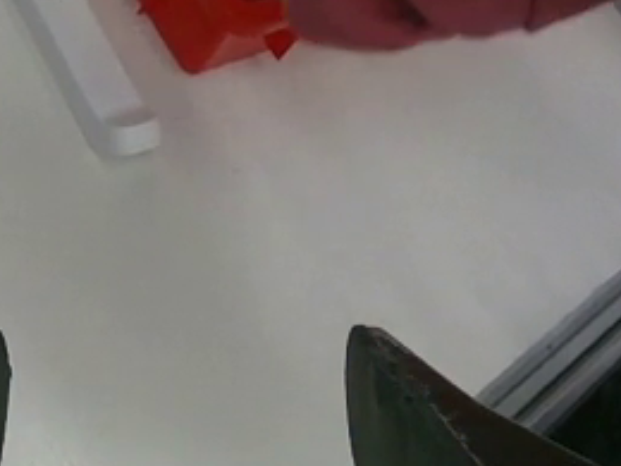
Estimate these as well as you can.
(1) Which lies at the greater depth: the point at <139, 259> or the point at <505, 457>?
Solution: The point at <139, 259>.
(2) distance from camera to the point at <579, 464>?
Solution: 0.097 m.
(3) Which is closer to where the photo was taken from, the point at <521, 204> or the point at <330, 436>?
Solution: The point at <330, 436>.
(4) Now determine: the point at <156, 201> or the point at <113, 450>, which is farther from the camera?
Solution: The point at <156, 201>.
